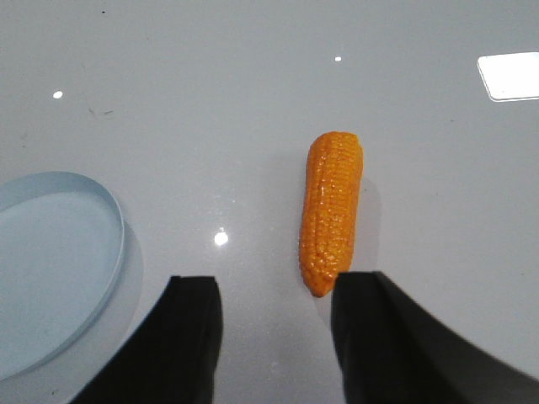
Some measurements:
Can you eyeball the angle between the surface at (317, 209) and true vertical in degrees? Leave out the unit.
69
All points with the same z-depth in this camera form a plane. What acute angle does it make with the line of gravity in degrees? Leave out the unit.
54
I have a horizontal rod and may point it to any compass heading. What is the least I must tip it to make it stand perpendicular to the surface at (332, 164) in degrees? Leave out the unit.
87
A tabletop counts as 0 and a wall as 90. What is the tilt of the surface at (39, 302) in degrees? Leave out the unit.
0
